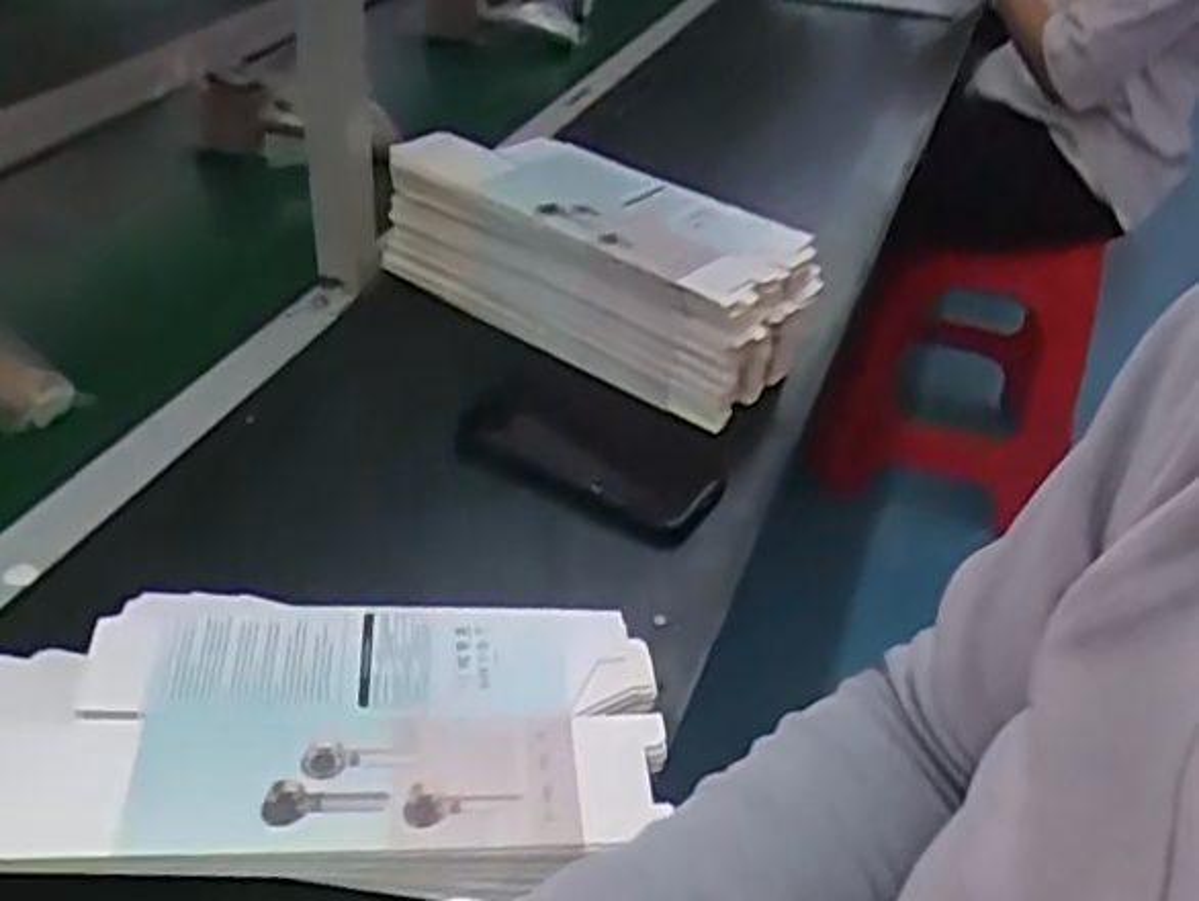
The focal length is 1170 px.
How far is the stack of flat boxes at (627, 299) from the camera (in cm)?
78.6
